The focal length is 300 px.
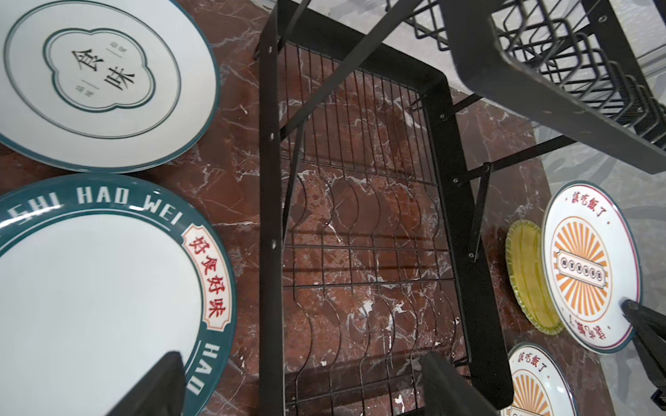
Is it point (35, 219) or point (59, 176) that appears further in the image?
point (59, 176)

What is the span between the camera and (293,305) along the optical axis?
1.026ft

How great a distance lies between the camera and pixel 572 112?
0.163 meters

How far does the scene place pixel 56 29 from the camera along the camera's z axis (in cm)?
24.3

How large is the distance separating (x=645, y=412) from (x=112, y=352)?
888mm

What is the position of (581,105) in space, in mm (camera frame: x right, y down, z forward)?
(121, -48, 159)

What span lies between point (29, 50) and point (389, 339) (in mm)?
441

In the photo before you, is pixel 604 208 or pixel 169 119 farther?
pixel 604 208

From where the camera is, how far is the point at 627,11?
0.538 meters

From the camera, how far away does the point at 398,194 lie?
1.461 feet

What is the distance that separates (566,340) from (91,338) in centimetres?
72.5

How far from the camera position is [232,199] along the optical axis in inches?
11.95

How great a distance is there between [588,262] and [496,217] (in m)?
0.191

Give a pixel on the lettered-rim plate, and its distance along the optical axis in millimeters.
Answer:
(76, 303), 209 millimeters

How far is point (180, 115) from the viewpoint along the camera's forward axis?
0.924 feet

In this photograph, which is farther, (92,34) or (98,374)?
(92,34)

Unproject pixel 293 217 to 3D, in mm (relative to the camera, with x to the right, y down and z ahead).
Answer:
(-45, 10, 339)

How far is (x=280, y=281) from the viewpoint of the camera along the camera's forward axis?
0.763ft
